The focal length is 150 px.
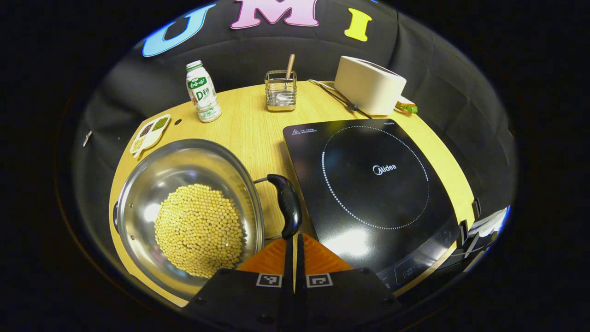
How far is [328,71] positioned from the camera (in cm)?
48.2

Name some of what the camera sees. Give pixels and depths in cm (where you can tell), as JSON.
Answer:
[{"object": "induction cooktop", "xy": [375, 184], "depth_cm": 18.0}, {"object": "wooden bench", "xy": [251, 124], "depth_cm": 32.5}, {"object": "small sectioned dish", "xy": [150, 133]}, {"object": "drink bottle", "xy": [202, 91], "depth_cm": 25.1}, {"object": "pot", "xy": [189, 214], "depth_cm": 18.1}, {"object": "white toaster", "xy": [370, 85], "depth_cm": 27.9}]

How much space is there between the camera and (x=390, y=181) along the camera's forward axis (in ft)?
0.598

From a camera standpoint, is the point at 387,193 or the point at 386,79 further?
the point at 386,79

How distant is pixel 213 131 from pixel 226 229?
266 millimetres

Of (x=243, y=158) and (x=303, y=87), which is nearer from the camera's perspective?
(x=243, y=158)

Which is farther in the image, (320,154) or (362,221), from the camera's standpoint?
(320,154)

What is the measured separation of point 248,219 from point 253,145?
0.550 ft

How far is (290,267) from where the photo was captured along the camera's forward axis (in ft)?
0.253

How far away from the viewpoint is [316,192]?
175mm

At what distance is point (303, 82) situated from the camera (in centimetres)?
48.8

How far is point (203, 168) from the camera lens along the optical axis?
0.670ft

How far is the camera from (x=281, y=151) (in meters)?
0.277

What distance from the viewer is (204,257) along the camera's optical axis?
14.5 cm

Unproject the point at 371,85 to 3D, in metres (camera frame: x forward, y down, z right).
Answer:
(0.276, -0.240, 0.194)

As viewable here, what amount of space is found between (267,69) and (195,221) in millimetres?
632

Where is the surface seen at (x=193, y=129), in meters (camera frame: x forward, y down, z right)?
(0.322, -0.124, -0.276)

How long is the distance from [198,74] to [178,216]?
0.336 m
